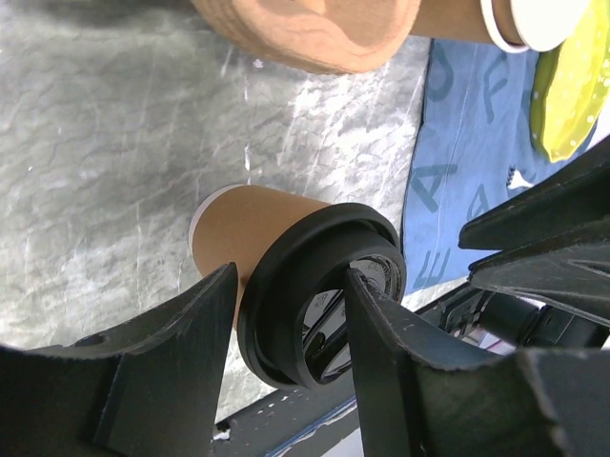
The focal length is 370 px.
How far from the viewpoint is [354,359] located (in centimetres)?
11.8

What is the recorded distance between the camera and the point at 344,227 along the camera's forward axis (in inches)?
6.08

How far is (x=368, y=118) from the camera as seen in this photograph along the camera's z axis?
0.894 ft

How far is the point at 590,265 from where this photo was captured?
0.141 metres

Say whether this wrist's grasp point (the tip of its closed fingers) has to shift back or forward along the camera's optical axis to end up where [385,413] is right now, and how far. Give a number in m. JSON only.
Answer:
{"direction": "back", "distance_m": 0.076}

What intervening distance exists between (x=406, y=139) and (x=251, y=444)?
29.2 centimetres

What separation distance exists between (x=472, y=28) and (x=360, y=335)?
0.544 feet

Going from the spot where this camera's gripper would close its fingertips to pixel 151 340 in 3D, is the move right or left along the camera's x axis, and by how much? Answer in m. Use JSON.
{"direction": "left", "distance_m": 0.025}

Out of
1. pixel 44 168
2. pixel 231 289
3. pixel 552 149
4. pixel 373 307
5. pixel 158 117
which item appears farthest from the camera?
pixel 552 149

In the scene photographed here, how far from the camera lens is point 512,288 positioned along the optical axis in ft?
0.520

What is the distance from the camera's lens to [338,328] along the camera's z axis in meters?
0.162

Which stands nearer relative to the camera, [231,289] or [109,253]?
[231,289]

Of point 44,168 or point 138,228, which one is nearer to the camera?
point 44,168

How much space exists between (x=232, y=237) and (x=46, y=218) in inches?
3.39

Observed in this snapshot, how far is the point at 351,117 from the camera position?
0.262 m

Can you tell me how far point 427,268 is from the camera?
381 mm

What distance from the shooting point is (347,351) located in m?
0.169

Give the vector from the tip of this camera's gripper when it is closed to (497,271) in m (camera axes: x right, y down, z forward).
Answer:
(0.086, -0.001, 0.004)

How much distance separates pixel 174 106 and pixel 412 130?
197mm

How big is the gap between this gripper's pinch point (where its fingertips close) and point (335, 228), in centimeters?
2.7

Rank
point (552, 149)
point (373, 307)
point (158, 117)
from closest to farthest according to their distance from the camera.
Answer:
1. point (373, 307)
2. point (158, 117)
3. point (552, 149)

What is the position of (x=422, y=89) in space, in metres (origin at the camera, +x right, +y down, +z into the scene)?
(0.095, -0.114, 0.298)

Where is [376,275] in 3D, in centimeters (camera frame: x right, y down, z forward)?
(3.2, 2.0, 16.3)

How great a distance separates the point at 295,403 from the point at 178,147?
0.838 feet

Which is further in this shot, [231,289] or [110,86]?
[110,86]

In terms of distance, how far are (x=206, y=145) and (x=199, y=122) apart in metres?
0.013

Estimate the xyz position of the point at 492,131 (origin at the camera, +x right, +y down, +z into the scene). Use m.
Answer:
(0.188, -0.099, 0.369)
